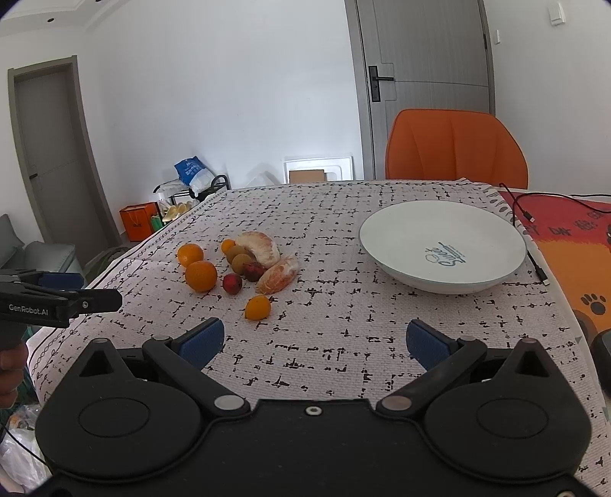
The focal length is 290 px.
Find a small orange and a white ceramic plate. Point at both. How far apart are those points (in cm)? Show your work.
Small orange: pixel (200, 275), depth ≈ 32.2 cm
White ceramic plate: pixel (435, 246), depth ≈ 34.9 cm
Offset in the image plane ≈ 29.6 cm
Depth offset = 34.9 − 32.2 = 2.7 cm
Total distance = √(offset in the image plane² + depth offset²) = √(29.6² + 2.7²) = 29.7 cm
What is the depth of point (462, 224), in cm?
36.0
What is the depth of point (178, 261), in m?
0.408
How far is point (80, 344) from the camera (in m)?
0.254
